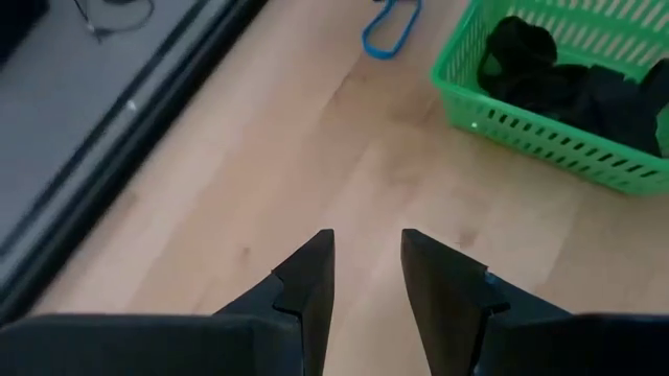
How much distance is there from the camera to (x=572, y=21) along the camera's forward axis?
0.728 feet

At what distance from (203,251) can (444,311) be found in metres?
0.209

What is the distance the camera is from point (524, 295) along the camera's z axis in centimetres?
6.6

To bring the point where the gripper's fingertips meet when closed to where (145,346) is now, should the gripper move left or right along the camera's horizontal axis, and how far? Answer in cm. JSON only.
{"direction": "left", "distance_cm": 3.0}

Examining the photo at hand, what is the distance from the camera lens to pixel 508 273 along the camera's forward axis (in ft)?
0.676

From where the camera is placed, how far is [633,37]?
0.695 ft

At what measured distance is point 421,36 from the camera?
0.270 metres

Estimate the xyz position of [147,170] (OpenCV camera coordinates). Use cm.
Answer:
(-15.5, -1.7, 27.5)

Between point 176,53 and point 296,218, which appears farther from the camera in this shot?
point 176,53

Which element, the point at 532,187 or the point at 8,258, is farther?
the point at 8,258

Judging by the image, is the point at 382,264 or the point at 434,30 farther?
the point at 434,30

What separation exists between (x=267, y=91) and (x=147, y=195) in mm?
127

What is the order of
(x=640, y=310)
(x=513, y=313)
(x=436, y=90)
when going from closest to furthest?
(x=513, y=313) → (x=640, y=310) → (x=436, y=90)

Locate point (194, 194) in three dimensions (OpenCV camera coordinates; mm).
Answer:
(-110, 3, 261)

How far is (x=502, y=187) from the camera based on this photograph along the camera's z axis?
223mm

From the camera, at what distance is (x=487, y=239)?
0.703 ft

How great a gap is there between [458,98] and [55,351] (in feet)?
0.670

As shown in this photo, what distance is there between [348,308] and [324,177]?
0.092 meters

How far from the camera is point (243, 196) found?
0.830 feet

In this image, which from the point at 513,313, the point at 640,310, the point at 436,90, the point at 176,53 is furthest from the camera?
the point at 176,53

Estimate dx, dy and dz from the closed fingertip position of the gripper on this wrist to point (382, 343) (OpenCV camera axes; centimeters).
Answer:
(1.7, 7.4, 9.7)

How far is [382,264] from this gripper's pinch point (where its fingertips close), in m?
0.116

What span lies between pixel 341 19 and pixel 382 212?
17.4cm

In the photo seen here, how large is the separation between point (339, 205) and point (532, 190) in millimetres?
128

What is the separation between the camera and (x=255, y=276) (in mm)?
233

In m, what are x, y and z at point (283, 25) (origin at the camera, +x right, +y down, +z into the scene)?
(-0.047, -0.147, 0.298)

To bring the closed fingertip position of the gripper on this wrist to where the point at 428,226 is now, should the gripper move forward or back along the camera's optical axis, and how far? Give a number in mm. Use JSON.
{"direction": "forward", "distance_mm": 114}
